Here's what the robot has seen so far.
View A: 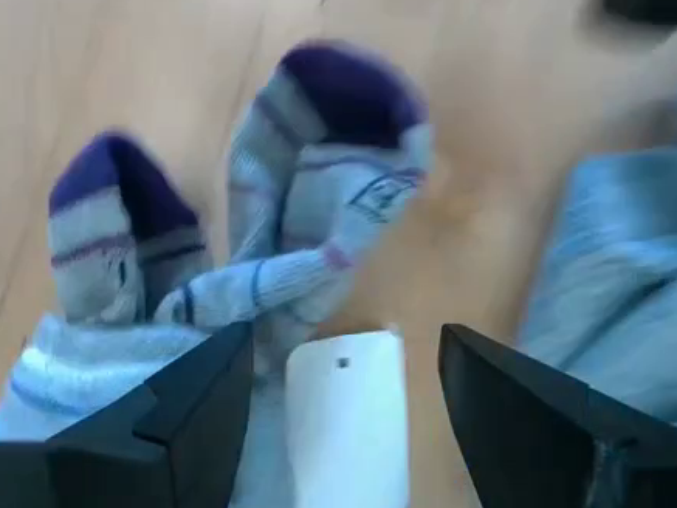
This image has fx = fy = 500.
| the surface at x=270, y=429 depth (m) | 0.115 |
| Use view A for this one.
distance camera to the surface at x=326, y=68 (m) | 0.114 |
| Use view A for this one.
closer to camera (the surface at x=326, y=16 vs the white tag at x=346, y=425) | white tag at x=346, y=425 |
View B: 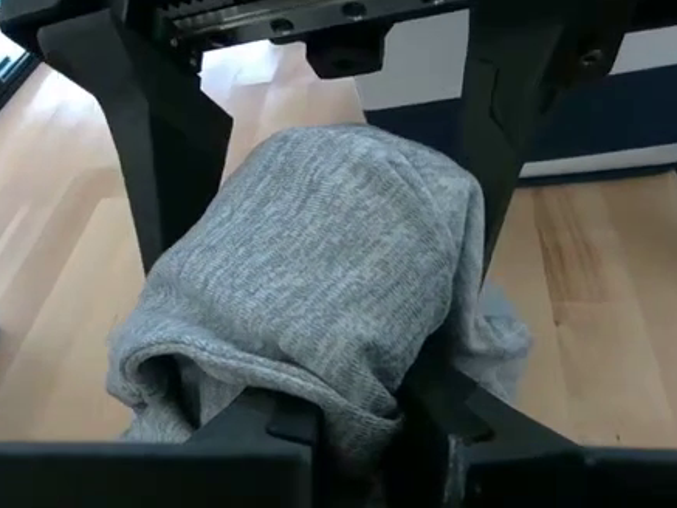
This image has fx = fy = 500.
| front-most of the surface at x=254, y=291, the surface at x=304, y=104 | surface at x=254, y=291 |
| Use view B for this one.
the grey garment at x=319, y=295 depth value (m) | 0.085 |
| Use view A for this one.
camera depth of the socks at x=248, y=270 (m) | 0.105 |
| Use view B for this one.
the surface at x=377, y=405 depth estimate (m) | 0.079 |
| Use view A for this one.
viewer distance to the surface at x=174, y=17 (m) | 0.150 |
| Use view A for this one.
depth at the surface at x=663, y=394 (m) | 0.132 |
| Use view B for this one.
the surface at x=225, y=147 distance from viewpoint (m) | 0.170 |
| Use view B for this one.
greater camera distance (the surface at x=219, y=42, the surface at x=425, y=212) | surface at x=219, y=42 |
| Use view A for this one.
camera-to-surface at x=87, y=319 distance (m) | 0.107 |
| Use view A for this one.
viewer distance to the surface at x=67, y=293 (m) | 0.106 |
